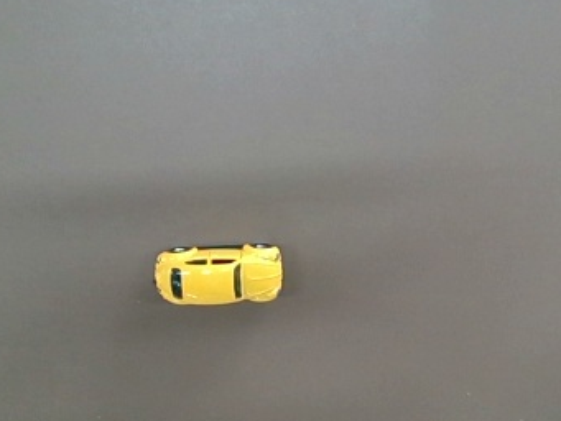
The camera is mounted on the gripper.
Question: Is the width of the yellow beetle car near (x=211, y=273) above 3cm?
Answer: Yes

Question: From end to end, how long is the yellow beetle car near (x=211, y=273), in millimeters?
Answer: About 104mm

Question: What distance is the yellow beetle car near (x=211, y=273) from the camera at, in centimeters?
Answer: About 51.2cm

